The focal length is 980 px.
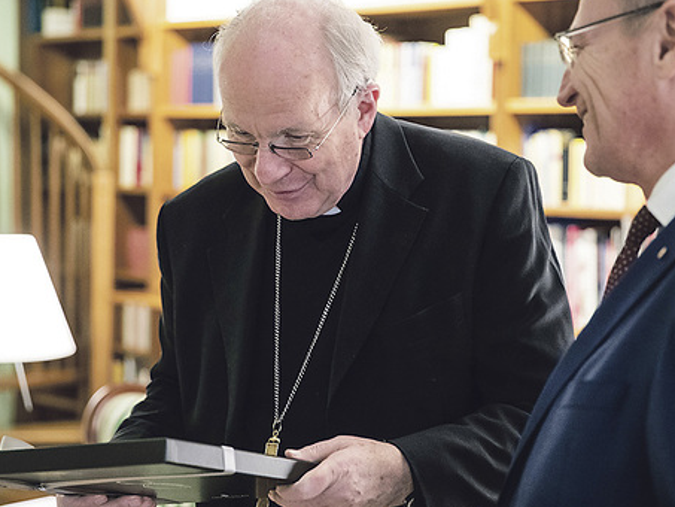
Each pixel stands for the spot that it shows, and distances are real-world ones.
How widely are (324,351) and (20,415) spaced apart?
481cm

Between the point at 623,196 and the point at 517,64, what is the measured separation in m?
0.67

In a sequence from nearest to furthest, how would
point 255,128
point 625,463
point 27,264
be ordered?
point 625,463, point 255,128, point 27,264

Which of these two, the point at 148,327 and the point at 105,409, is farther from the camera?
the point at 148,327

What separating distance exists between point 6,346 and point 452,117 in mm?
2267

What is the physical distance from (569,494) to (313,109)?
68 cm

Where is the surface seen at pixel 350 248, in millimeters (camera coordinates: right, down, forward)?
(22, -8, 1574)

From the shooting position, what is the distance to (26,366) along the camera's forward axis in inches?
212

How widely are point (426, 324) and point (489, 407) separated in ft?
0.50

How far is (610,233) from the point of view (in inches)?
152

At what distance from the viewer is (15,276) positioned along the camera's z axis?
2632 mm

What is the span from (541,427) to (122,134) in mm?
4562

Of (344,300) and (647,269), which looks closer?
(647,269)

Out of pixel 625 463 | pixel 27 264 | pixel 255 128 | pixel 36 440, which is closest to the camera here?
pixel 625 463

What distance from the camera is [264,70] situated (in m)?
1.35

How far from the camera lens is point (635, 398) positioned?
855 mm

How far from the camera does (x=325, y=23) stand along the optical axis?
1412 mm

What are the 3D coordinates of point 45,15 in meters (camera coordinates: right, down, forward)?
(-1.70, -1.39, 5.81)

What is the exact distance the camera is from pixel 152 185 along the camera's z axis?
4.92m

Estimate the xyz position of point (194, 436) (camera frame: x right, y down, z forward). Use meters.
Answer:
(-0.23, 0.29, 1.59)

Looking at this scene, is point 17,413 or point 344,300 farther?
point 17,413

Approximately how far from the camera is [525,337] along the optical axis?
55.7 inches

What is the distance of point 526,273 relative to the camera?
1.43 metres
